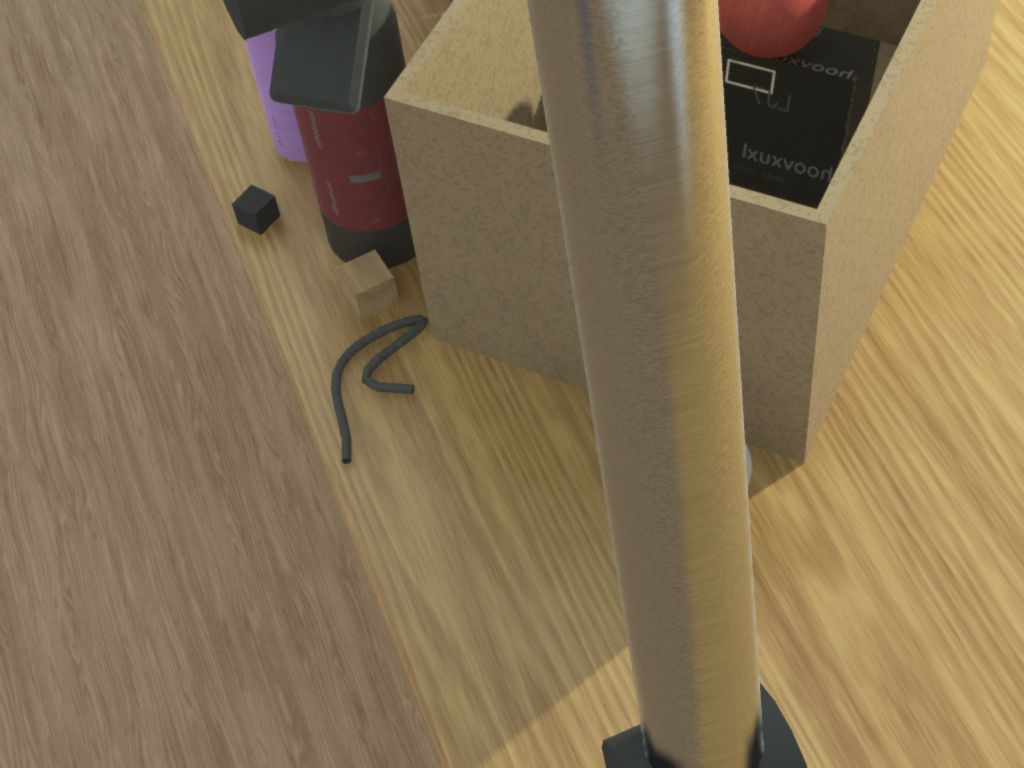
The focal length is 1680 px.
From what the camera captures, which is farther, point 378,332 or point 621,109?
point 378,332

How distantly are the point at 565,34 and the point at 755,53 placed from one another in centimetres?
67.3

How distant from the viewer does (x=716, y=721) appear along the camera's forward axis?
642mm

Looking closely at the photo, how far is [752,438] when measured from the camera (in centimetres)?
104.2

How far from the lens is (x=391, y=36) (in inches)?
40.32

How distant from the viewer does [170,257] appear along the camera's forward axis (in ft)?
7.08

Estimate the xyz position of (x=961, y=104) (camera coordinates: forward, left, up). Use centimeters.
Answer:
(117.9, -31.5, 19.6)

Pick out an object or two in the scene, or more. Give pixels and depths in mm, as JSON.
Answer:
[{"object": "cube", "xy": [368, 285], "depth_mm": 1116}]

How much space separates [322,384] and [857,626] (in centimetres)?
37.8

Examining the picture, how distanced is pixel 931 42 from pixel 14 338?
142.1cm

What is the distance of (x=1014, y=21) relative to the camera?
1.25 meters

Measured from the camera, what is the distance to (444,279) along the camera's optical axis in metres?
1.06

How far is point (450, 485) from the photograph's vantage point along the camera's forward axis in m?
1.05

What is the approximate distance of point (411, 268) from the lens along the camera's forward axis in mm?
1159

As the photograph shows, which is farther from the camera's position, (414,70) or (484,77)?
(484,77)

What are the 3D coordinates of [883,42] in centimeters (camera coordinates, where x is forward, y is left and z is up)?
(124.6, -27.5, 25.3)

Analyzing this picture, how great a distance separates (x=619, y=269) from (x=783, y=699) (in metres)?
0.53

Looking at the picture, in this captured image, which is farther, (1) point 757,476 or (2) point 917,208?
(2) point 917,208
